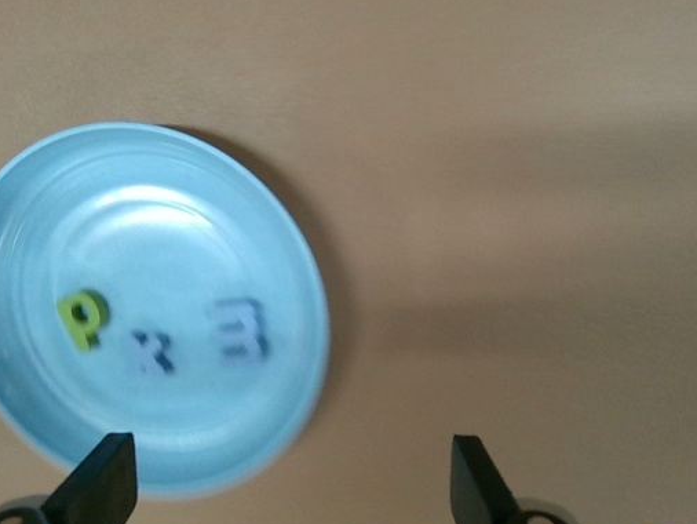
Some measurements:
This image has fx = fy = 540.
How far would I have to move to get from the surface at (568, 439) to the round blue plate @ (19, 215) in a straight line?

31.8 centimeters

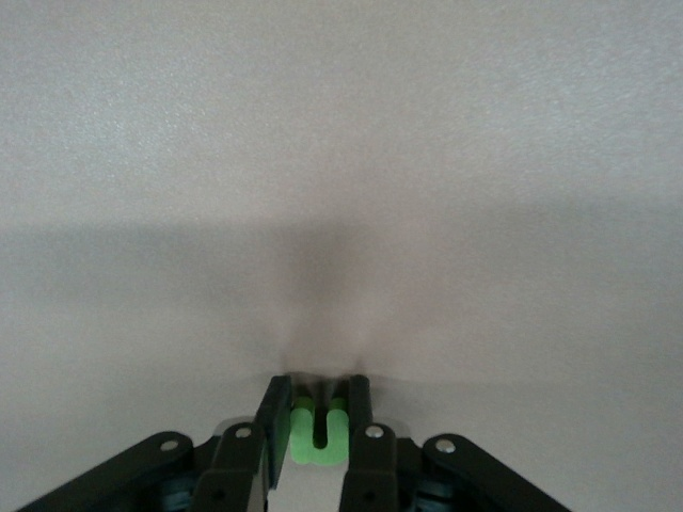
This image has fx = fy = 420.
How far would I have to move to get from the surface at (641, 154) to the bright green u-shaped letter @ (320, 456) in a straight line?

14.9 centimeters

